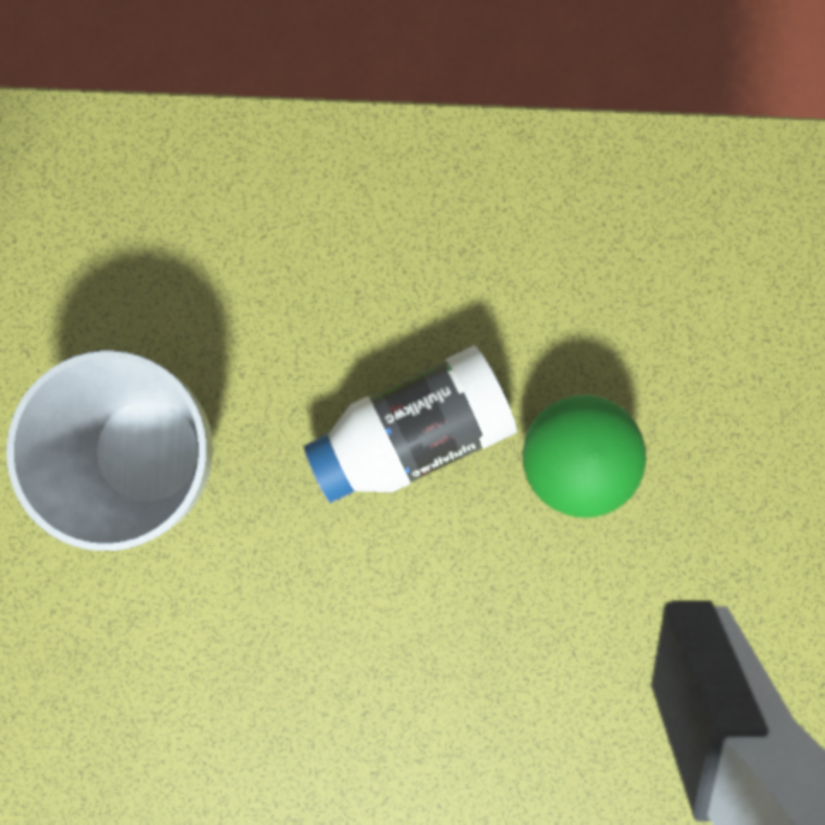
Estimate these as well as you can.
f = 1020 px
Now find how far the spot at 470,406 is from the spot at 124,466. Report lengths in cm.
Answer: 17.3
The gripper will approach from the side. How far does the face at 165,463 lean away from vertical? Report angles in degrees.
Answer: 90
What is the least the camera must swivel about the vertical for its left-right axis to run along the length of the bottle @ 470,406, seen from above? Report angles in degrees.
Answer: 26
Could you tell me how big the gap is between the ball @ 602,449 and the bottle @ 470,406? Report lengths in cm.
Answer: 0.5
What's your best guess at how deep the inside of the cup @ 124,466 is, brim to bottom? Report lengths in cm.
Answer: 6.8
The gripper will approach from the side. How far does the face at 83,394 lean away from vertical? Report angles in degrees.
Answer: 14
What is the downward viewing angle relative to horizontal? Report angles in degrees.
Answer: 88
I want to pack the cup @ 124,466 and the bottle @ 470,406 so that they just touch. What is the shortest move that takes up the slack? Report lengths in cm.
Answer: 4.1
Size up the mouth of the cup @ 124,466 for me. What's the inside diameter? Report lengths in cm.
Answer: 7.8
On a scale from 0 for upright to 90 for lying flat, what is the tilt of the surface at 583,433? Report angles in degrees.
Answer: 67
